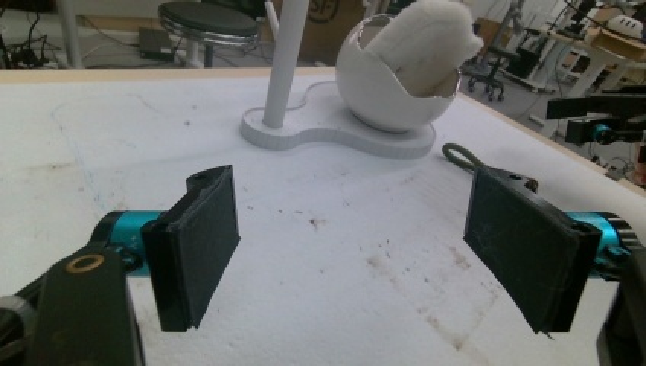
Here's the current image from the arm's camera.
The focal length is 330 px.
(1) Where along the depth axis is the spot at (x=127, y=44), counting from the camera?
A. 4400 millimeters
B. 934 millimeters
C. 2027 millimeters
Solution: C.
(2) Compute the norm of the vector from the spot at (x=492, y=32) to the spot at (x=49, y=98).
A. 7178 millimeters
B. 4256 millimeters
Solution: B.
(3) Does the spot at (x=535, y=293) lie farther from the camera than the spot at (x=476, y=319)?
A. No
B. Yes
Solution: A.
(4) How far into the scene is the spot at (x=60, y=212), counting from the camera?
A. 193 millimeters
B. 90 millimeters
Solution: A.
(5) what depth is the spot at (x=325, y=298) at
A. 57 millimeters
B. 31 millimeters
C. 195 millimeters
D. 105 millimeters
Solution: C.
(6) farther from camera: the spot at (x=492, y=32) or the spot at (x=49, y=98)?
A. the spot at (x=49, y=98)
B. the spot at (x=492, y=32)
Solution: B.
